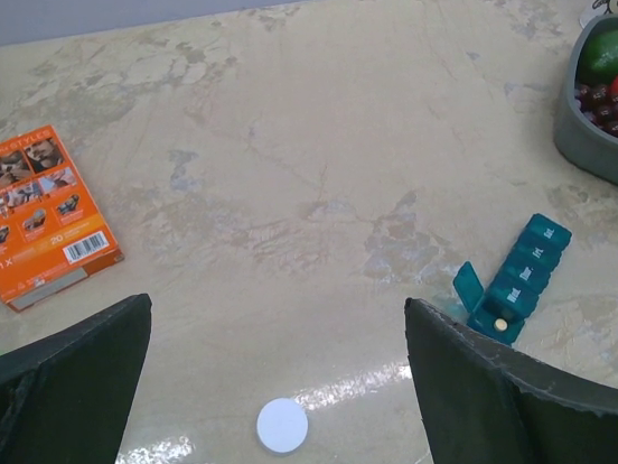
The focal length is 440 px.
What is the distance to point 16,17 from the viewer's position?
1.717ft

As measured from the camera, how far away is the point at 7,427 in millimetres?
74

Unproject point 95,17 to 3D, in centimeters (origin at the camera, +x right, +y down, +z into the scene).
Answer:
(-27.7, -27.8, 55.8)

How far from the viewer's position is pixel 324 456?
0.325 m

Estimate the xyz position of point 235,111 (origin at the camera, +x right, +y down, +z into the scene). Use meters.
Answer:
(-0.086, -0.140, 0.509)

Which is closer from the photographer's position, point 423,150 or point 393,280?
point 393,280

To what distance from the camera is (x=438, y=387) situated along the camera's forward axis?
0.371 feet

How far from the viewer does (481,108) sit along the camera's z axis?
0.545 metres

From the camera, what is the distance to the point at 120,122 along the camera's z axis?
0.485 meters

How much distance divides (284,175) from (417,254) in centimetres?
15.9

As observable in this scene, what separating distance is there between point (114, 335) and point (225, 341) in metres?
0.256

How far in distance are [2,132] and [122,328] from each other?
46.3cm

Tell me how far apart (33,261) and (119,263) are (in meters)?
0.069

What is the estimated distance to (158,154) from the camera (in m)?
0.466

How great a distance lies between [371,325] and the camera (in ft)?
1.256

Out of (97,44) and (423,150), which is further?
(97,44)

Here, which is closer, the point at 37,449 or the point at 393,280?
the point at 37,449

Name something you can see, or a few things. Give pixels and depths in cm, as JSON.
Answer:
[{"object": "white round cap", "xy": [281, 426], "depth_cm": 32.4}, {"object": "grey fruit tray", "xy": [590, 157], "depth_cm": 47.5}]
